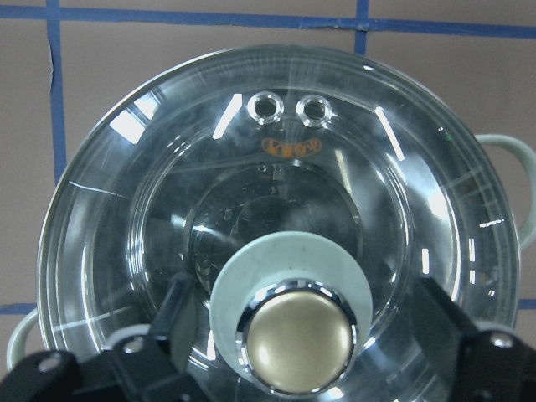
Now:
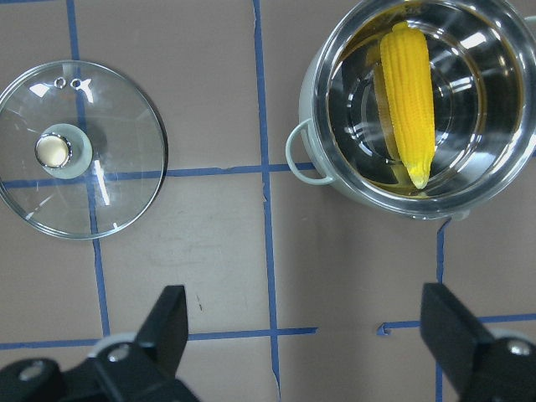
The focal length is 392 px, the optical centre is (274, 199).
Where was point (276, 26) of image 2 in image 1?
[89, 86]
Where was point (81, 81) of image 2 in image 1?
out of view
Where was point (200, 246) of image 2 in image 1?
out of view
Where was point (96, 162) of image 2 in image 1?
out of view
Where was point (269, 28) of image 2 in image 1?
[76, 89]
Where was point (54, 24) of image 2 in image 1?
out of view
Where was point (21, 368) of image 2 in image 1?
on the gripper
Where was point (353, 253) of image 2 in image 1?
out of view
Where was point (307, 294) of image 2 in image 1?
out of view
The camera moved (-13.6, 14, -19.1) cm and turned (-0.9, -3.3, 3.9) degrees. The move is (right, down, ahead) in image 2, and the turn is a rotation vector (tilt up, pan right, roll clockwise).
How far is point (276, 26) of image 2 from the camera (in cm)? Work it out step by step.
Same point in image 1: (89, 86)
Lens distortion: small
Without the rotation = (89, 86) rotated by (0.9, 3.3, -3.9) degrees = (108, 94)
Parallax in x = 108 - 276 = -168 px
Pixels from centre = 108 - 274 = -166 px
Depth = (focal length · move right - pixels from centre · move ahead) / parallax = (392 · (-13.6) - (-166) · (-19.1)) / (-168) = (-5331.2 - 3170.6) / (-168) = -8501.8 / (-168) = 50.6 cm
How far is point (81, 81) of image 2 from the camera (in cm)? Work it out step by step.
Same point in image 1: out of view, so can't triangulate
Depth by eye ≈ 51.1 cm
